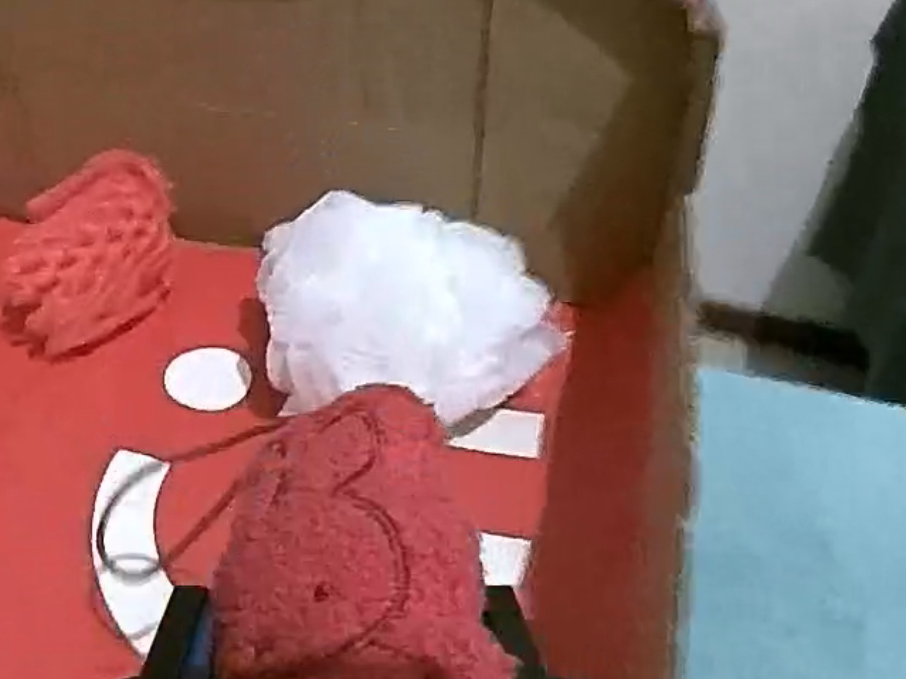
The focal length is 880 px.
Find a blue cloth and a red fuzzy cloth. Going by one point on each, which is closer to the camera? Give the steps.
Blue cloth: pixel (858, 545), depth ≈ 26.0 cm
Red fuzzy cloth: pixel (362, 672), depth ≈ 9.1 cm
Comparison: 9.1 < 26.0
Answer: red fuzzy cloth
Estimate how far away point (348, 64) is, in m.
0.30
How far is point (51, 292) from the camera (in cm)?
30.6
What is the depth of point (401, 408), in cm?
12.4
